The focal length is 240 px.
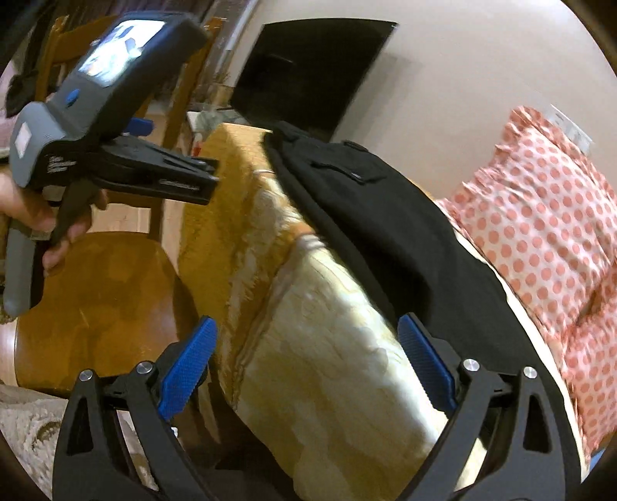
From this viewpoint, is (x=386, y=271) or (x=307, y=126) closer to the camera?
(x=386, y=271)

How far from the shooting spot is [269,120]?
44.11 inches

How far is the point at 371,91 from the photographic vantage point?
82.9 cm

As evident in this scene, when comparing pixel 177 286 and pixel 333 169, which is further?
pixel 177 286

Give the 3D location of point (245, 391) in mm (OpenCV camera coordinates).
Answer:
(-79, 175, 257)

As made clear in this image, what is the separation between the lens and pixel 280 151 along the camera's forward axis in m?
0.250

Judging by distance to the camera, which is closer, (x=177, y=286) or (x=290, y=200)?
(x=290, y=200)

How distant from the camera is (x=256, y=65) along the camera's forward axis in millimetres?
1300

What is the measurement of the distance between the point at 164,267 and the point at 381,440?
1.733 feet

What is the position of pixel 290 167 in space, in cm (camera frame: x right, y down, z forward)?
(-1.8, -8.6, 22.9)

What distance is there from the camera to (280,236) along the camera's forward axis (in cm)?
19.2

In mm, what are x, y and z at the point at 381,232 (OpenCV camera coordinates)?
(59, -16, 185)

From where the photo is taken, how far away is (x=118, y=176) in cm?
9.8

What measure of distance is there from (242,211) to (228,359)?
0.192 m

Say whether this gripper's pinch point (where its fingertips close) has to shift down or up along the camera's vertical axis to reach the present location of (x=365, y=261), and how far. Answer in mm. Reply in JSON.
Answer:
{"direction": "up", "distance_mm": 30}

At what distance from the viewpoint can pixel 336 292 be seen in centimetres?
15.1

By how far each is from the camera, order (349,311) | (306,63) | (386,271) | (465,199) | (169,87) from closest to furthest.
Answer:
1. (349,311)
2. (386,271)
3. (465,199)
4. (306,63)
5. (169,87)

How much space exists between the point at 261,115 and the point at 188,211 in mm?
1052

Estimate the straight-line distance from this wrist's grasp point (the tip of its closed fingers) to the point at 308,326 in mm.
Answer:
35

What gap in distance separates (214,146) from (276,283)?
10.82 inches

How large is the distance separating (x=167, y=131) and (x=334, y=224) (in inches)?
19.08

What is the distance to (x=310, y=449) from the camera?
169mm

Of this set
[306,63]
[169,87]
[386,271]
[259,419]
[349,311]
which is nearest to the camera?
[349,311]

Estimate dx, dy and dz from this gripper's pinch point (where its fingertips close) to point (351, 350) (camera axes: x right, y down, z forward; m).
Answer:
(0.025, 0.022, 0.004)

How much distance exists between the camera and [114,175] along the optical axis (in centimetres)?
9.6

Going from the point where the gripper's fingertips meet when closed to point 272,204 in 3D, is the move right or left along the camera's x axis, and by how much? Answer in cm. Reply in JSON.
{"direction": "left", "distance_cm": 3.2}

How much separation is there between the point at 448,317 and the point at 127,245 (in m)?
0.624
